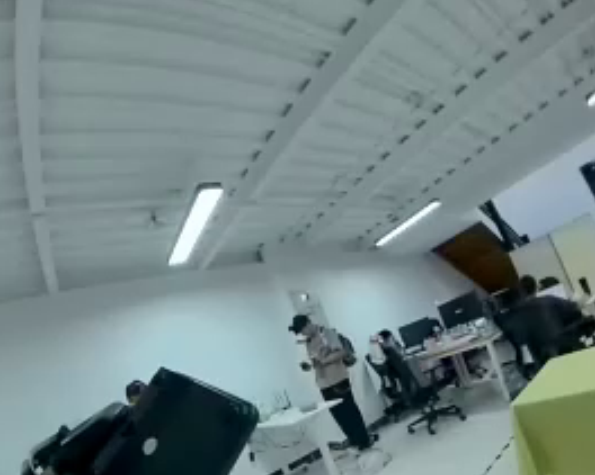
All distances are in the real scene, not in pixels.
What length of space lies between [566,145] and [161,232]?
520.6 cm

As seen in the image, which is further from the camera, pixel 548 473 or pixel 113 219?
pixel 113 219

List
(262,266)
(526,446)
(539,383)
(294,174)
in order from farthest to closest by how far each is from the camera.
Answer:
(262,266) > (294,174) > (539,383) > (526,446)

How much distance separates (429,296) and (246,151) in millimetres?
4837

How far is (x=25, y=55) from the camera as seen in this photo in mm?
1261

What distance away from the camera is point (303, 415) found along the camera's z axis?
2.753 m

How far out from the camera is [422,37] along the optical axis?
2.337m

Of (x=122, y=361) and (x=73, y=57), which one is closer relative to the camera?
(x=73, y=57)

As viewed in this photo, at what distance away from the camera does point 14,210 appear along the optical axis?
218.3 centimetres

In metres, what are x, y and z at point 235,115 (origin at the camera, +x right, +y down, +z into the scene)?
(-0.434, -0.886, 2.466)

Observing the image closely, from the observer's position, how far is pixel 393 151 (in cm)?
369.4

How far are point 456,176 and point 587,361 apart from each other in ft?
12.896

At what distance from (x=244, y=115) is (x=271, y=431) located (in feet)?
9.595

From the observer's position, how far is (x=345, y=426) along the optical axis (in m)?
3.354

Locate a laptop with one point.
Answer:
[174,433]

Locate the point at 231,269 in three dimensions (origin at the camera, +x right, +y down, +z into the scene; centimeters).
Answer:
(-86.1, 39.3, 438.0)

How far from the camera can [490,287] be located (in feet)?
23.603

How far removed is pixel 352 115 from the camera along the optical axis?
2966 mm
